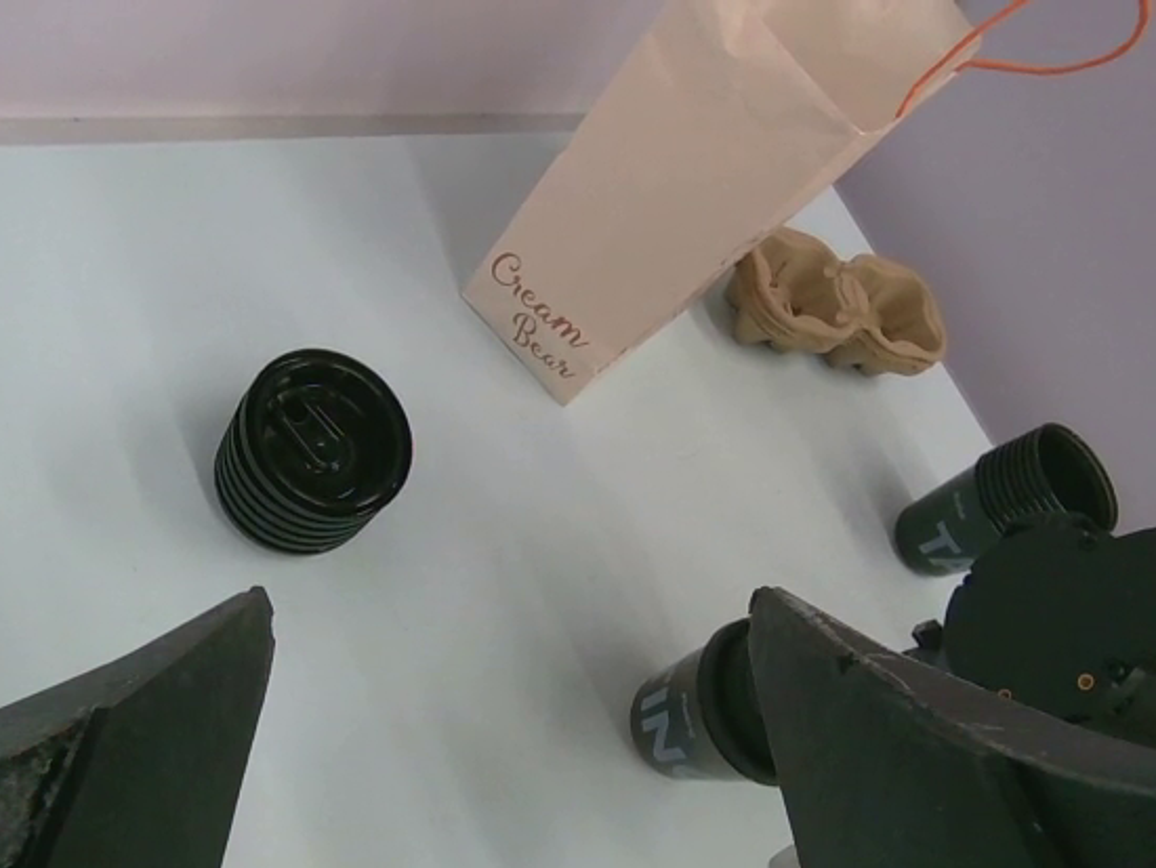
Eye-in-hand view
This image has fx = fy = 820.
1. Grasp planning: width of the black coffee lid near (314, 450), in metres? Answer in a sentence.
The real-world width of the black coffee lid near (314, 450) is close to 0.085 meters.
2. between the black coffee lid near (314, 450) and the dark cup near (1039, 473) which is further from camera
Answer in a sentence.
Of the pair the black coffee lid near (314, 450) and the dark cup near (1039, 473), the one farther out is the dark cup.
